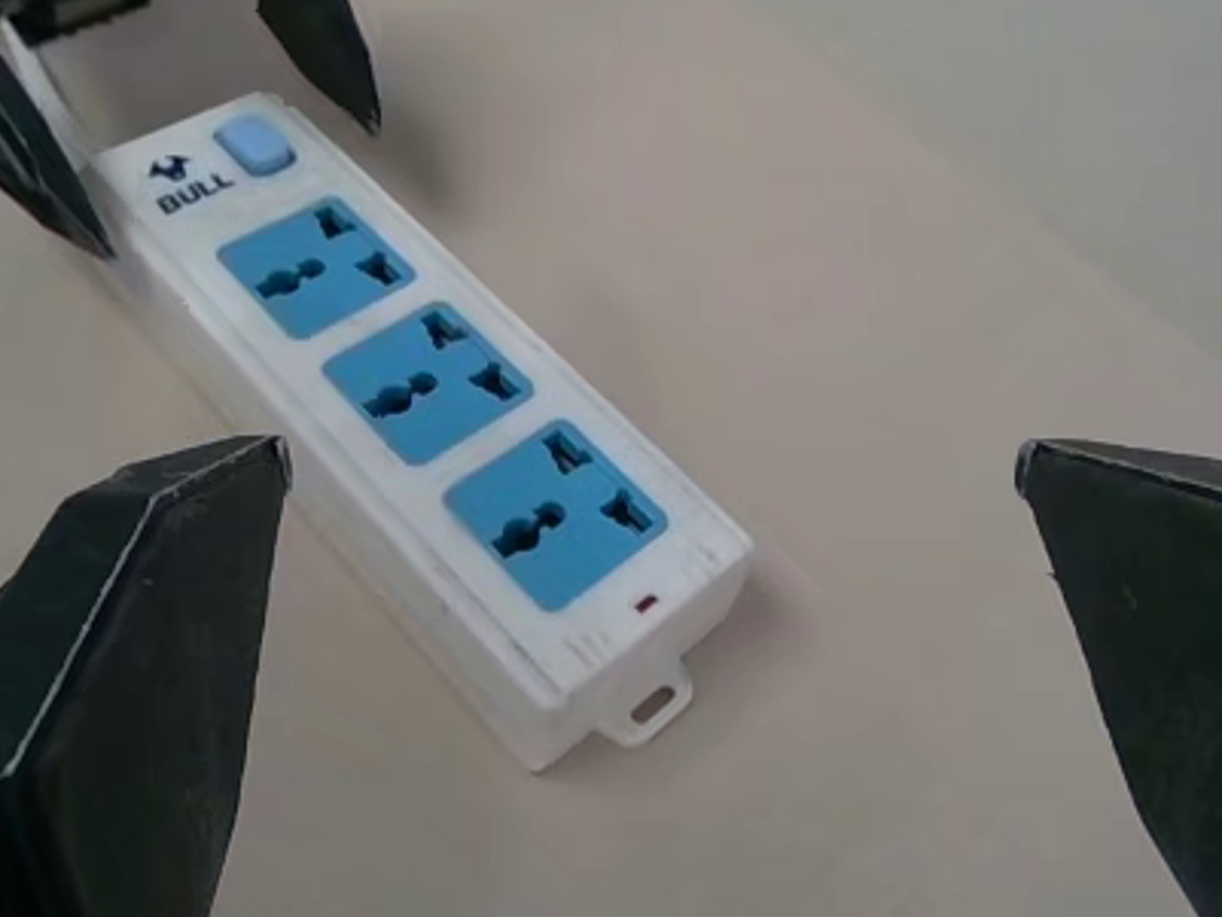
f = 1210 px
Would a ruler show the power strip as wider than 90 mm? Return a boolean.
false
I want to know how far the power strip seen at (537, 546) is from the blue switch seen at (254, 144).
130 mm
depth of the power strip
235 mm
